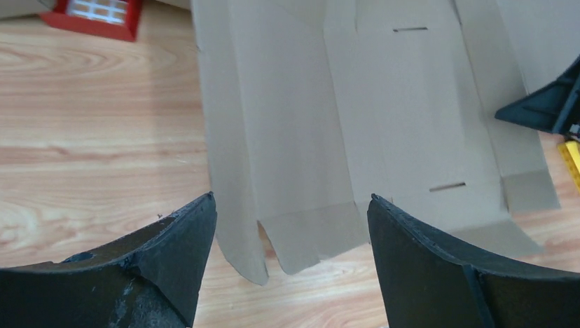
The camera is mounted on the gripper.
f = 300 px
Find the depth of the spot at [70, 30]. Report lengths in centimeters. In camera coordinates, the spot at [70, 30] has a depth of 37.1 centimeters.
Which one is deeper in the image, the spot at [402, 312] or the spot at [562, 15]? Checking the spot at [562, 15] against the spot at [402, 312], the farther from the camera turns out to be the spot at [562, 15].
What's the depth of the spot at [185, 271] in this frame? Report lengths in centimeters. The photo places the spot at [185, 271] at a depth of 10.6 centimeters.
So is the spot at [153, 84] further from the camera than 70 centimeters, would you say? No
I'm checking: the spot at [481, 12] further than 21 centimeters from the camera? Yes
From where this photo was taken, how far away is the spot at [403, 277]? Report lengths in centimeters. Relative to the camera, the spot at [403, 277] sits at a depth of 10.1 centimeters.
